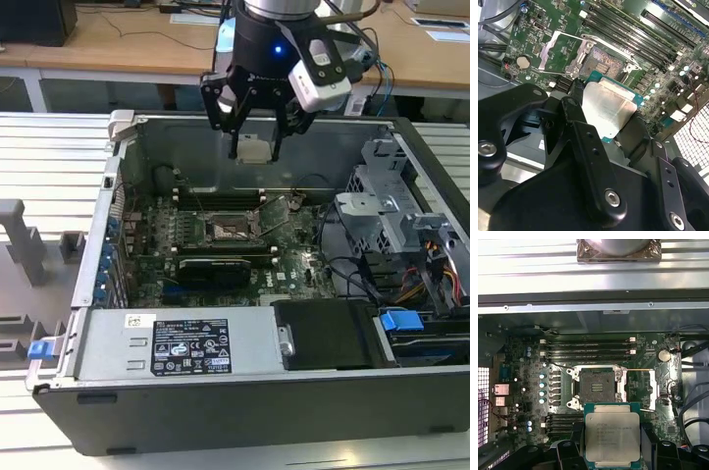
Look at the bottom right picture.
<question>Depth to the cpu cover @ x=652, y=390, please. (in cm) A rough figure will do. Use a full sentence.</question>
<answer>Along the camera's viewing axis, the cpu cover @ x=652, y=390 is 32 centimetres out.</answer>
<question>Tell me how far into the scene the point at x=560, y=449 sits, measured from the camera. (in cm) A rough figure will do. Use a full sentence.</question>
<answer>Looking through the camera, the point at x=560, y=449 is about 10 centimetres away.</answer>
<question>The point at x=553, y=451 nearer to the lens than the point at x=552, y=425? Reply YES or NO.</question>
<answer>YES</answer>
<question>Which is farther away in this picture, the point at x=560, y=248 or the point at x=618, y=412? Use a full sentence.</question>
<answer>Measured from the camera, the farther of the point at x=560, y=248 and the point at x=618, y=412 is the point at x=560, y=248.</answer>
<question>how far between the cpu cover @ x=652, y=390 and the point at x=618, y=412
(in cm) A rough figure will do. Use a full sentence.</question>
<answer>Taking depth into account, the cpu cover @ x=652, y=390 and the point at x=618, y=412 are 18 centimetres apart.</answer>
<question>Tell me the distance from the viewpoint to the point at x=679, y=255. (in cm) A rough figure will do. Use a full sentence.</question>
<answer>The estimated depth of the point at x=679, y=255 from the camera is 35 centimetres.</answer>
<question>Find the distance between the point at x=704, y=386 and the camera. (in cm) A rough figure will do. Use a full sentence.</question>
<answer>The point at x=704, y=386 has a depth from the camera of 32 centimetres.</answer>
